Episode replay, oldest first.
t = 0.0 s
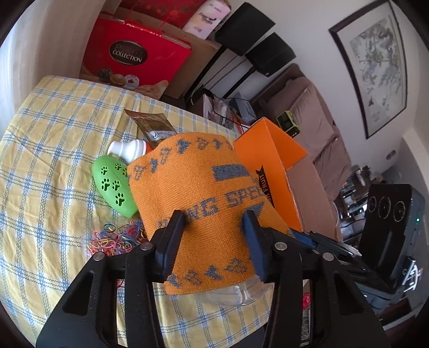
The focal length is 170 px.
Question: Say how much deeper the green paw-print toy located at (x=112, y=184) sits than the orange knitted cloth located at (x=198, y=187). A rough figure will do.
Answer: 20 millimetres

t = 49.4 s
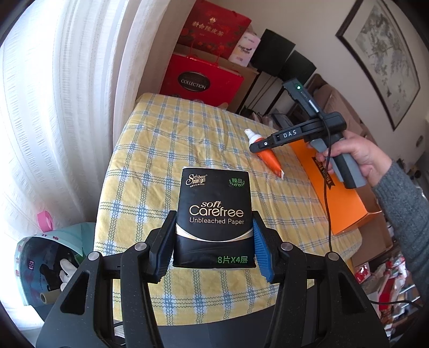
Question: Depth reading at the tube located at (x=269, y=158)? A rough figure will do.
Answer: 294 millimetres

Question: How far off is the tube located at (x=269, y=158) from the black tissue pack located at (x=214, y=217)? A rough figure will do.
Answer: 226 millimetres

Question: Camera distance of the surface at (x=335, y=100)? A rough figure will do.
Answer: 799 millimetres

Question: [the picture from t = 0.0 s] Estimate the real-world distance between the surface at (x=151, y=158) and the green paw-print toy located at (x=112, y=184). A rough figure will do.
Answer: 49 millimetres

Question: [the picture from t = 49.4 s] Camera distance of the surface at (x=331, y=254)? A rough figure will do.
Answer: 61 millimetres

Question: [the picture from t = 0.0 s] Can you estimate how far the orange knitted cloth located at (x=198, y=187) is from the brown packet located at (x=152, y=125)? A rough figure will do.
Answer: 138 millimetres

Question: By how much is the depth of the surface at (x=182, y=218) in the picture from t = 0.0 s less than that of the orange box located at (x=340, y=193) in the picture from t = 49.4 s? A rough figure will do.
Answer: 158 millimetres

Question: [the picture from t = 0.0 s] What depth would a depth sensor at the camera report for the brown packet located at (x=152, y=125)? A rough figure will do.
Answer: 209 millimetres

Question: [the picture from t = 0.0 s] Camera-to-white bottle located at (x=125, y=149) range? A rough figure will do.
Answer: 161 millimetres

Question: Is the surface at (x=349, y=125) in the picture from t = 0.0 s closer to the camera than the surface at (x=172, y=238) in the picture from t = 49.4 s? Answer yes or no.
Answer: no

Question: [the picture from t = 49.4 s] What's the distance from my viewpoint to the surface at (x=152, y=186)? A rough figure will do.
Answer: 190 millimetres

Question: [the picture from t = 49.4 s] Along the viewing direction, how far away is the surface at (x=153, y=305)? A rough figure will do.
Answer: 106 millimetres

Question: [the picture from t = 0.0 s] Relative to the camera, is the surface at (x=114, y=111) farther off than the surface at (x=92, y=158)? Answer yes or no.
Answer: yes

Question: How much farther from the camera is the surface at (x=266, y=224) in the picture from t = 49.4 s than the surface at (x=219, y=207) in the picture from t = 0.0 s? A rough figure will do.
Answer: 100 millimetres

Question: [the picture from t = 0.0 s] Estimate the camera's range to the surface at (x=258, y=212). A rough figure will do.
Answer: 125 millimetres

